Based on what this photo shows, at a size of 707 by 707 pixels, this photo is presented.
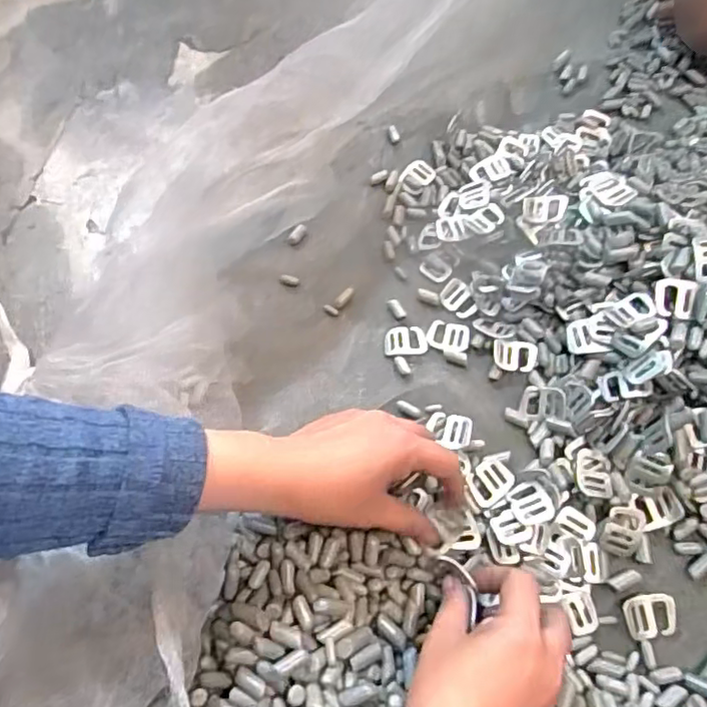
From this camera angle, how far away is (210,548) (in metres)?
0.375

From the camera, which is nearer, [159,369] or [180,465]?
[180,465]

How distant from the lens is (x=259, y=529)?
1.234 ft

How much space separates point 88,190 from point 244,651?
1.386ft

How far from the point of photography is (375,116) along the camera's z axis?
58.7cm

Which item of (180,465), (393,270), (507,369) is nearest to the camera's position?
(180,465)

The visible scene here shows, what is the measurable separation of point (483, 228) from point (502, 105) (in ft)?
0.593

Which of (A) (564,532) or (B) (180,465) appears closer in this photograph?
(B) (180,465)

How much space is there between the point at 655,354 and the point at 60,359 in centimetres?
40.2

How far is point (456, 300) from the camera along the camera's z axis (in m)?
0.498

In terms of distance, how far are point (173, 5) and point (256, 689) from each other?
669mm

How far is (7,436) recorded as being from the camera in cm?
25.9

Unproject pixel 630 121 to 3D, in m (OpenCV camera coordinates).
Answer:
(0.268, -0.224, 0.581)

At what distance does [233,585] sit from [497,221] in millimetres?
345

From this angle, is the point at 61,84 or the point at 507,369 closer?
the point at 507,369

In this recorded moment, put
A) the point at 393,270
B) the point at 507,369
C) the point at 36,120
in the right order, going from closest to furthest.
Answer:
1. the point at 507,369
2. the point at 393,270
3. the point at 36,120

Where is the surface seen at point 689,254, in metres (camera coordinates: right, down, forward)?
(0.234, -0.069, 0.419)

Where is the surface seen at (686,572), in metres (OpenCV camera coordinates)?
(0.223, 0.146, 0.402)

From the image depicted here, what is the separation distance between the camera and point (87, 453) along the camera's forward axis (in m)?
0.276

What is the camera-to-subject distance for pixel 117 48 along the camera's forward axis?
2.061 feet

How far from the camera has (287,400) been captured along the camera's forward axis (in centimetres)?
46.6

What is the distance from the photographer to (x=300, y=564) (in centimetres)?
36.3

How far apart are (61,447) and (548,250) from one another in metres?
0.378
